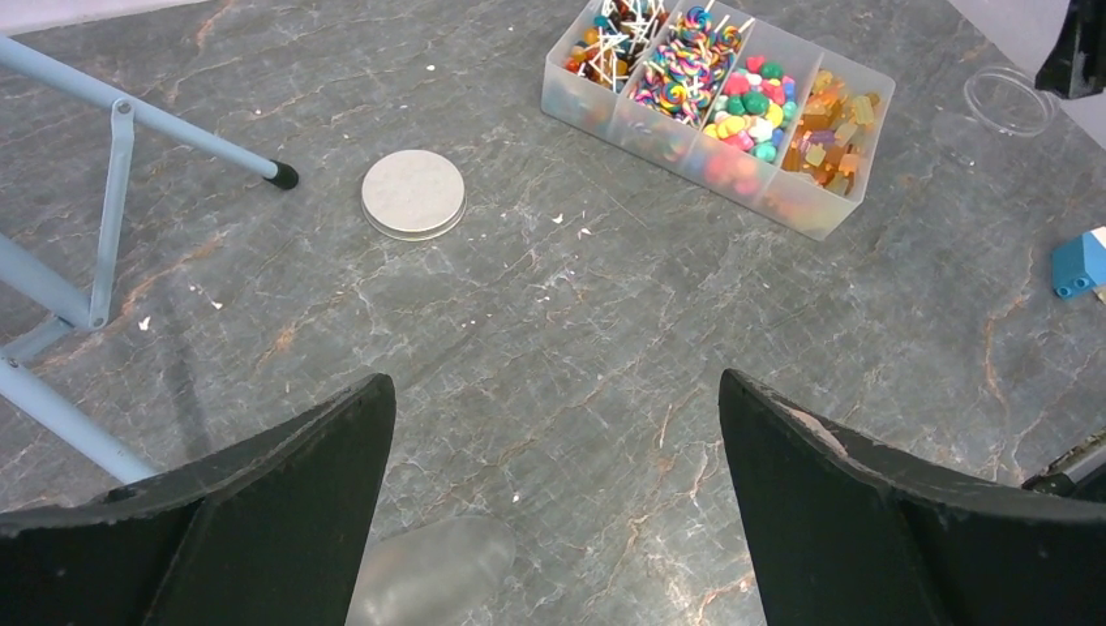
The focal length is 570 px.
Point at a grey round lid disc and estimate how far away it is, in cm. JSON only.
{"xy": [412, 188], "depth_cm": 45.9}
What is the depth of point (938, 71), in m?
0.629
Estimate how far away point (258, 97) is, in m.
0.492
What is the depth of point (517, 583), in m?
0.355
